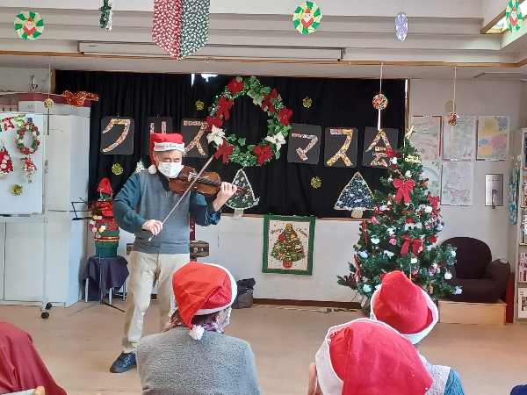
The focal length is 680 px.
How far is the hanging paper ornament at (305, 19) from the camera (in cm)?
471.1
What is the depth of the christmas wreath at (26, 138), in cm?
621.1
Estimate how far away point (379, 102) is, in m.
6.29
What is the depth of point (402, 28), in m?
4.66
